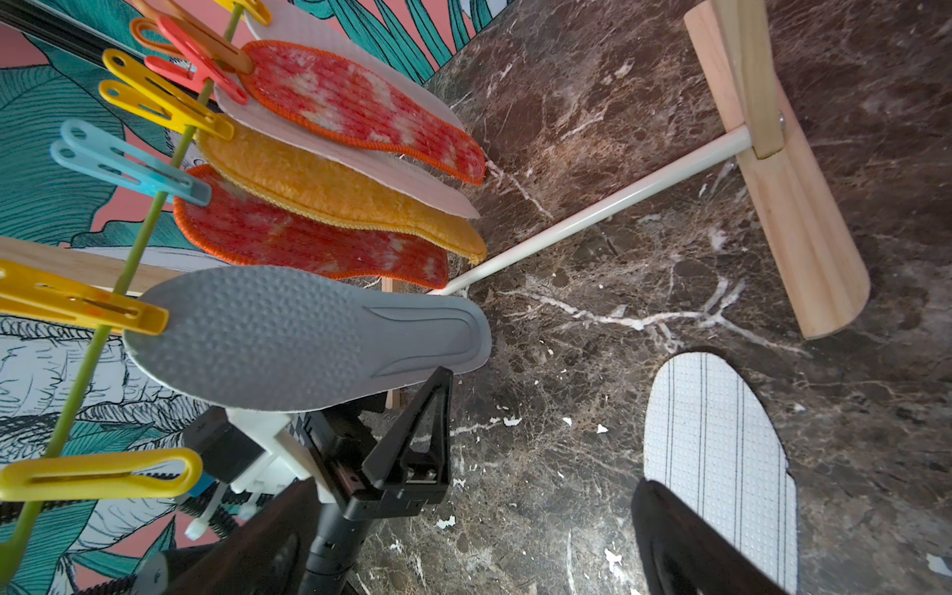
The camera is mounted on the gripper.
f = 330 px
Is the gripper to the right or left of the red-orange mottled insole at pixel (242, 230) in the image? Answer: Right
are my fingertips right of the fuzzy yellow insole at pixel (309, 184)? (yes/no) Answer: Yes
